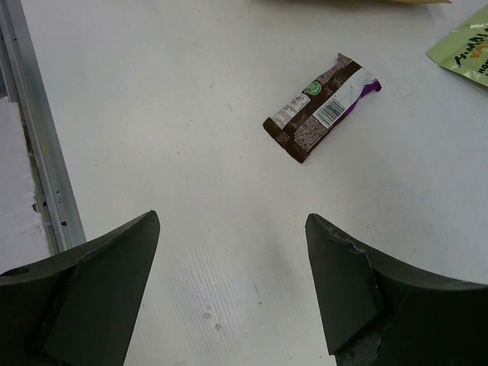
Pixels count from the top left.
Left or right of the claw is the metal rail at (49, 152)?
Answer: Left.
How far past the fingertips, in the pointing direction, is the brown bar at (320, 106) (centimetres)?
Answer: 18.5 centimetres.
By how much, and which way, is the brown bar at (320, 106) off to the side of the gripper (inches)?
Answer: 3.4 inches right.
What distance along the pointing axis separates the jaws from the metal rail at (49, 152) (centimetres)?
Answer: 19.2 centimetres.
